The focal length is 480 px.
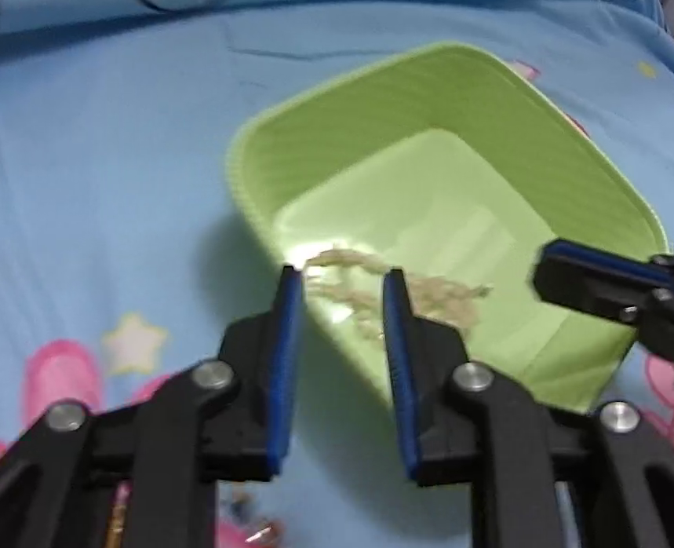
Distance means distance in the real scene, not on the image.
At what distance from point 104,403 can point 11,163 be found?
0.433ft

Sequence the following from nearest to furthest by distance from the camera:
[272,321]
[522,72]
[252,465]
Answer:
[252,465], [272,321], [522,72]

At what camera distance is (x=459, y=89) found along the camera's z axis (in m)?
0.254

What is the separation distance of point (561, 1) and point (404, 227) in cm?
30.0

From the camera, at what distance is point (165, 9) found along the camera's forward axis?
0.243 m

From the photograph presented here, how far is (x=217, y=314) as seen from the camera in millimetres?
205

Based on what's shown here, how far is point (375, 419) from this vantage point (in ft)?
0.661

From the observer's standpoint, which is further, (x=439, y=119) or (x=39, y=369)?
(x=439, y=119)

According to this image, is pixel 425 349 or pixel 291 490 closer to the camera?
pixel 425 349

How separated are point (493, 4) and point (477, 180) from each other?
0.185 meters

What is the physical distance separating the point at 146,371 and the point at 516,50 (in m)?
0.328

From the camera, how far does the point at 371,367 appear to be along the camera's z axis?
15.6 cm

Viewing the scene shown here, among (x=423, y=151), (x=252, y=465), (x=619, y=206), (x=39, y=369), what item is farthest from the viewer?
(x=423, y=151)

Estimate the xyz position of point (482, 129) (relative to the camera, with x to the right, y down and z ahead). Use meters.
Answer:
(0.085, -0.081, 0.261)

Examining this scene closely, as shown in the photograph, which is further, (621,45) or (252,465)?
(621,45)

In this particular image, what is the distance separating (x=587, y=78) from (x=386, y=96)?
0.220 metres

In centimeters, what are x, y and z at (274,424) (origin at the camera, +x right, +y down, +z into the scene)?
(-1.0, 2.6, 7.8)

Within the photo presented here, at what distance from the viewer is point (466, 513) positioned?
19.2 centimetres

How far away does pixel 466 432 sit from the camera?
75 mm

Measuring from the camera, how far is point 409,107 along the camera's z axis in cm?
24.8

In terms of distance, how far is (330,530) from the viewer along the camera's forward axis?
17.9cm

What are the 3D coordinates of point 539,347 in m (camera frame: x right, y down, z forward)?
(0.100, 0.040, 0.226)

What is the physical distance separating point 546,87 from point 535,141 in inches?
3.96
